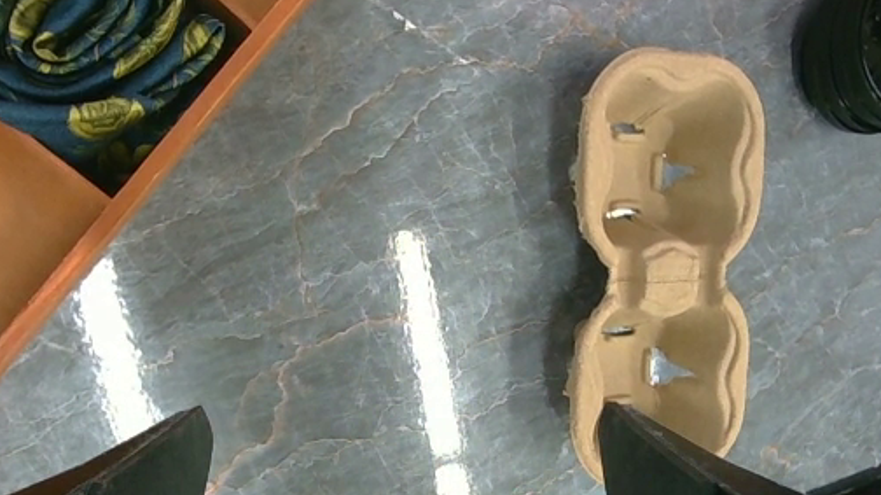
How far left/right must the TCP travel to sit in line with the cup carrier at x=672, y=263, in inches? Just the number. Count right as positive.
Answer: 5.1
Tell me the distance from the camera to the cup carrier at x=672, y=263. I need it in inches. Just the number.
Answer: 13.2
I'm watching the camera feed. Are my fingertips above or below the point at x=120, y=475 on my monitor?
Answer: above
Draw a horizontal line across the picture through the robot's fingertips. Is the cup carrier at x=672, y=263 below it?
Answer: no
